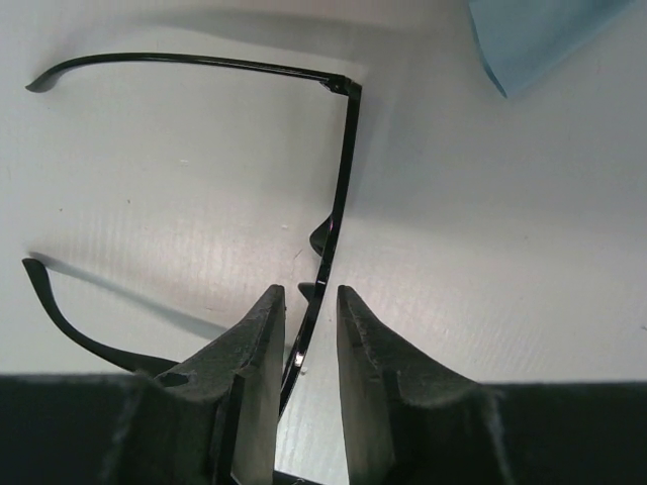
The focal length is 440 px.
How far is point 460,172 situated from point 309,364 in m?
0.12

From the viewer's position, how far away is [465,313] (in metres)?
0.20

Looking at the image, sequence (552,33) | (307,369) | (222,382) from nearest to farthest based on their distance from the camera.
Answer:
(222,382) < (552,33) < (307,369)

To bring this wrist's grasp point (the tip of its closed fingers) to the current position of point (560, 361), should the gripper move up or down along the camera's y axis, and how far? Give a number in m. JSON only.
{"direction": "down", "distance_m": 0.037}

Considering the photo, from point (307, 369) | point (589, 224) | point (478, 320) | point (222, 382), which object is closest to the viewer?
point (222, 382)

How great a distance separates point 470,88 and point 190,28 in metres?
0.11

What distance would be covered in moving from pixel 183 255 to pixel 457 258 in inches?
4.97

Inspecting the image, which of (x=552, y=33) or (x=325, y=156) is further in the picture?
(x=325, y=156)

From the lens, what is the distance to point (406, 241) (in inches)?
7.48

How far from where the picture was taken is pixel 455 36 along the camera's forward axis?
162mm

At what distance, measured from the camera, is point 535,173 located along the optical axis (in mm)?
173

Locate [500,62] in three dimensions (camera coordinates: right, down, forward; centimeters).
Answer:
(6.4, -6.5, 15.6)

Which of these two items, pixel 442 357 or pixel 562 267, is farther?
pixel 442 357

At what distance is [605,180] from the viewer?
0.17 meters

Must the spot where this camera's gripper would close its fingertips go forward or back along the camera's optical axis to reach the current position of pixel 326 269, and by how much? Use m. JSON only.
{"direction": "forward", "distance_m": 0.050}

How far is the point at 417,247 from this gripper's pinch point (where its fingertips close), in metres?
0.06

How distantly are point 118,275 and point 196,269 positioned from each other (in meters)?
0.04

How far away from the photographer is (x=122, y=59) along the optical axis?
0.595 feet

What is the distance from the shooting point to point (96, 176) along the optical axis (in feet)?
0.66

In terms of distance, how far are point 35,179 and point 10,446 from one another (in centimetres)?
21.5

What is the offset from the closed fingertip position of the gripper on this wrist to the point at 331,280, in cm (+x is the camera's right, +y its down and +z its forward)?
(0.8, 0.0, 5.1)

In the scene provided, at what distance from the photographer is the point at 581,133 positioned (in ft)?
0.55

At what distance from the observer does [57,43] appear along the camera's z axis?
183 millimetres

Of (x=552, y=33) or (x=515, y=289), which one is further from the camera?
(x=515, y=289)

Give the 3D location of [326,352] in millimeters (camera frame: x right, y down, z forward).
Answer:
(1, 54, 214)

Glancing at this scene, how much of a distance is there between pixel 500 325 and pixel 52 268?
0.731 ft

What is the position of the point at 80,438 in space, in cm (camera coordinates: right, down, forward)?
(-1.8, 1.4, 3.1)
